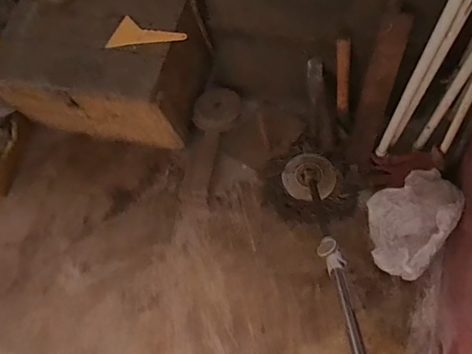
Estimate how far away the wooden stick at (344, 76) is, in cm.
107.7
